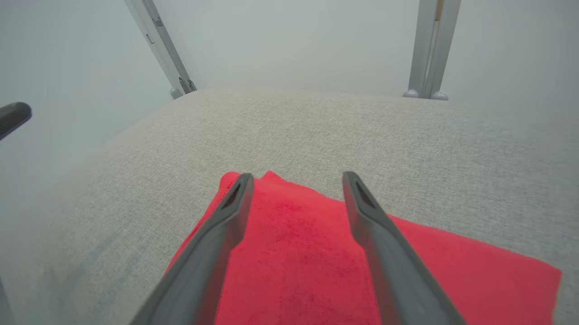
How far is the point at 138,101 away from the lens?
35.07 inches

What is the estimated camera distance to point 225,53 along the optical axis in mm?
865

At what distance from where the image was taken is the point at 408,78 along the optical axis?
58.0 cm

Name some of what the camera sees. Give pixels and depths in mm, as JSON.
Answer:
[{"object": "red garment", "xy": [298, 252], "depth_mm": 139}]

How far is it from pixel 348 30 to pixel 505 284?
2.047ft

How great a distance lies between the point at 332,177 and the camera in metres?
0.229

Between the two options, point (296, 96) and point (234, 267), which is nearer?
point (234, 267)

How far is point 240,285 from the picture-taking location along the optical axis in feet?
0.467

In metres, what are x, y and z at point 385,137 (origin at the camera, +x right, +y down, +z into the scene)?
(0.113, -0.027, 0.259)

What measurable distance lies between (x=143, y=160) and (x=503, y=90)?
73.8 centimetres

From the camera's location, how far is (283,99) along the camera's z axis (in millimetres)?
405

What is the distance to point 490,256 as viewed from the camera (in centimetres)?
12.4

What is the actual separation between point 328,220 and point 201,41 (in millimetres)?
987

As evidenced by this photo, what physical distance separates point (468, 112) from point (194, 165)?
1.191 ft

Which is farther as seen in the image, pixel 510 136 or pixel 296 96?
pixel 296 96

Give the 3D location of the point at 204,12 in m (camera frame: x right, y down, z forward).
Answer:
(-0.300, -0.536, 0.787)

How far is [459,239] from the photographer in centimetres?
13.4

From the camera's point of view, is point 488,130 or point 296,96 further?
point 296,96
